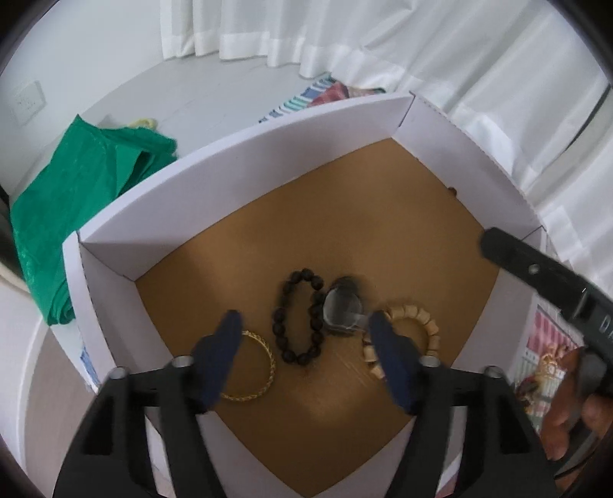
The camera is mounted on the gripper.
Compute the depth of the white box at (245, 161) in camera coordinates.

approximately 19.6 cm

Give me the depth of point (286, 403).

approximately 17.6 cm

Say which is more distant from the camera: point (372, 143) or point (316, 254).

point (372, 143)

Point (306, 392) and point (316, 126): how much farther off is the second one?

approximately 3.5 cm

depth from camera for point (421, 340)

approximately 21.2 cm

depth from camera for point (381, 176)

approximately 30.7 cm

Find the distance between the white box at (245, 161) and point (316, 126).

approximately 8.4 cm

